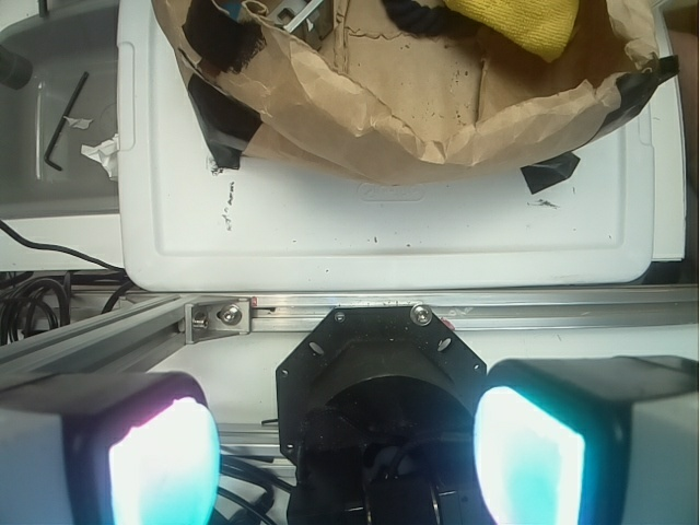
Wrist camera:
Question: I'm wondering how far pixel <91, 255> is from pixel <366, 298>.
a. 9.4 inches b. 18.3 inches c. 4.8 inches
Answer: a

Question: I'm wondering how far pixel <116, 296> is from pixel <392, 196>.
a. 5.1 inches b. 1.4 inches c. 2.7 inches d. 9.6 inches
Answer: d

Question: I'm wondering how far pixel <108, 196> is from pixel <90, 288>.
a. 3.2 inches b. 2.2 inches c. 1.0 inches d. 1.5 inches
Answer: a

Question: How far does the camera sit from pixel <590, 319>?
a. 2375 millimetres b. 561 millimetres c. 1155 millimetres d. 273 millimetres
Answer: d

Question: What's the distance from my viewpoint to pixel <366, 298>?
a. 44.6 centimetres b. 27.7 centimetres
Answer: b

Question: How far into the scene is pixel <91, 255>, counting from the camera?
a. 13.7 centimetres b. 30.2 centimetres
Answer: b

